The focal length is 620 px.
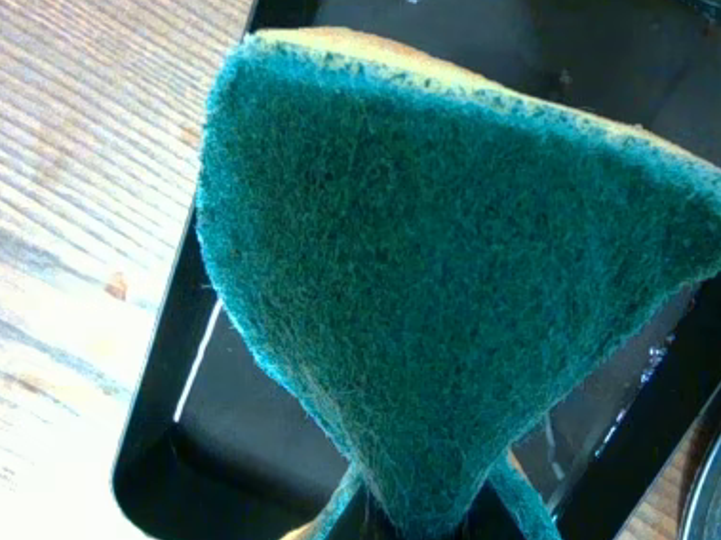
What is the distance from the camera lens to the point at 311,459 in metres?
0.28

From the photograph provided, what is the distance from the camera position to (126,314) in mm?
280

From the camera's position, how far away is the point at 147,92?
9.82 inches

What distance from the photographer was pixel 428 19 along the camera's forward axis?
0.22 metres

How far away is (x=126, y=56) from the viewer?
24.7cm

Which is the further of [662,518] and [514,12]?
[662,518]

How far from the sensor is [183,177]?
0.26 m

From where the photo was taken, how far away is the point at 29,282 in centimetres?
28.4

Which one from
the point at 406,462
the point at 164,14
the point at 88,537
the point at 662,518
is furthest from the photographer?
the point at 88,537

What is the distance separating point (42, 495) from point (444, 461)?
1.008 ft

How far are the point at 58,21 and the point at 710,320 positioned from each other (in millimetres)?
270

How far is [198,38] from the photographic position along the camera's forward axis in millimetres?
240

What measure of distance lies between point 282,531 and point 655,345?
0.18 metres

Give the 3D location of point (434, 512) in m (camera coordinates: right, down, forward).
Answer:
(0.009, 0.031, 0.077)

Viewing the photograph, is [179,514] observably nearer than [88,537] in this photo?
Yes

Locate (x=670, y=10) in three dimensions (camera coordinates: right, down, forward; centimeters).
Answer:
(10.7, -8.9, 20.4)

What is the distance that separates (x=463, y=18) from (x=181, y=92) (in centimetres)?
11.0
